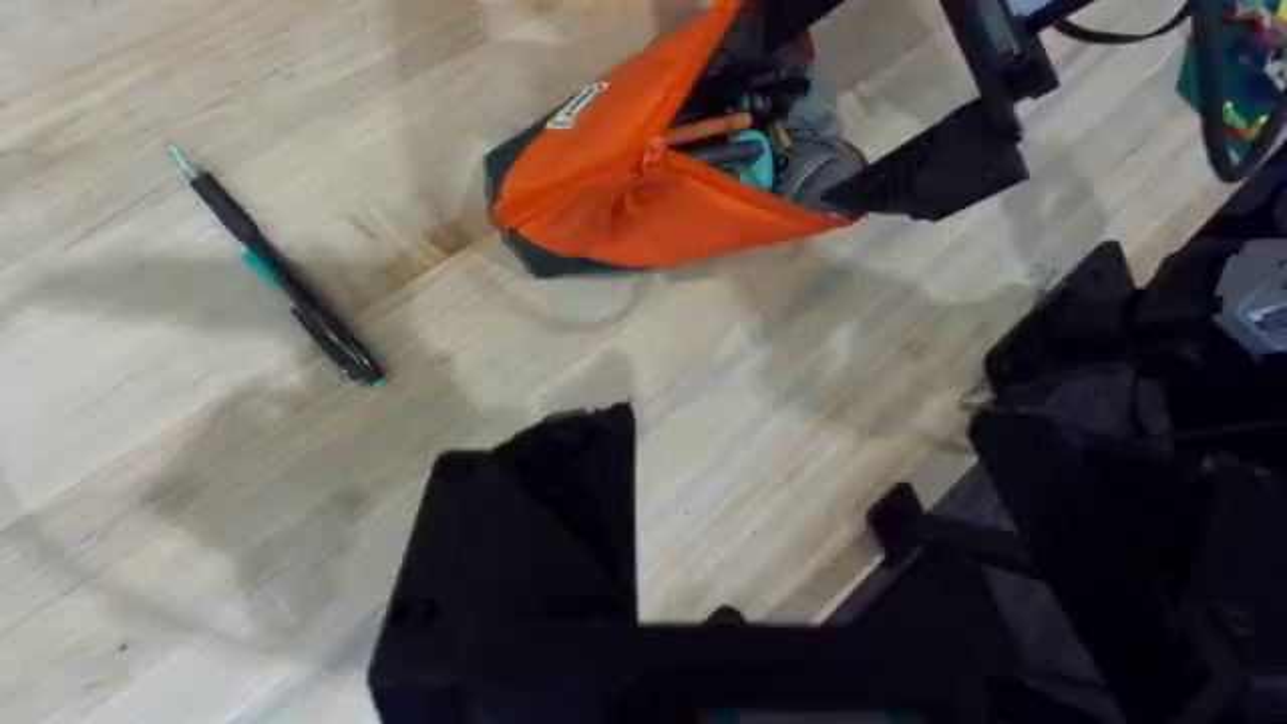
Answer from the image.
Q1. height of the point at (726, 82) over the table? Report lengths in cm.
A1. 3.7 cm

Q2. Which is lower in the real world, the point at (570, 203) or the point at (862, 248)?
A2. the point at (862, 248)

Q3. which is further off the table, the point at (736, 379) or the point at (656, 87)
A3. the point at (656, 87)

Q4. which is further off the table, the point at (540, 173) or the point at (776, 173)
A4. the point at (540, 173)

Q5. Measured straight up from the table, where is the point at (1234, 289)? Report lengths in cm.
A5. 14.8 cm

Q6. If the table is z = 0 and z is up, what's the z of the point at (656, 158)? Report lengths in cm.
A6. 10.6 cm

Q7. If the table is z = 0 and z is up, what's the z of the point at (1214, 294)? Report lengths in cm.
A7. 13.6 cm

